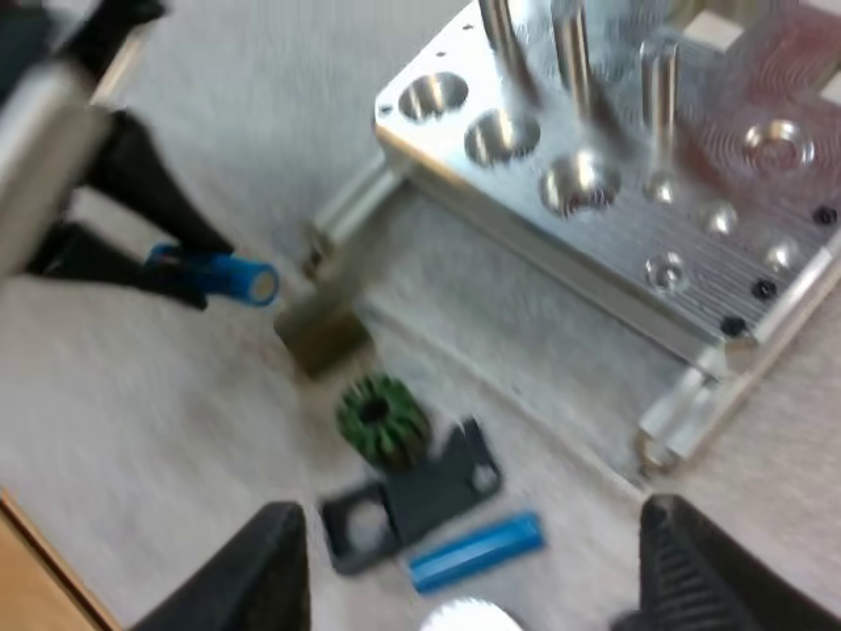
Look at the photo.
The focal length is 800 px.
narrower than 2.7 centimeters, the blue cylinder at pixel (513,538)? Reply YES or NO.
YES
How long is the blue cylinder at pixel (513,538), measured along its longest visible side?
Approx. 6.4 centimeters
